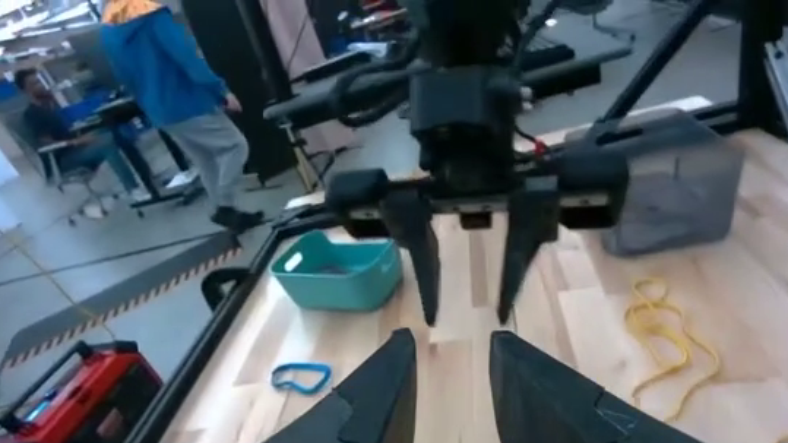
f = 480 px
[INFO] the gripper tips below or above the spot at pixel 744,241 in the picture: below
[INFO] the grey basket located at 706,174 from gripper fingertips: 426 mm
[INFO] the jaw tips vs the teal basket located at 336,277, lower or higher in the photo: lower
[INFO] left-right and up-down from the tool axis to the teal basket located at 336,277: left 91 mm / down 129 mm
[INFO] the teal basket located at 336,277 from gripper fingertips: 415 mm
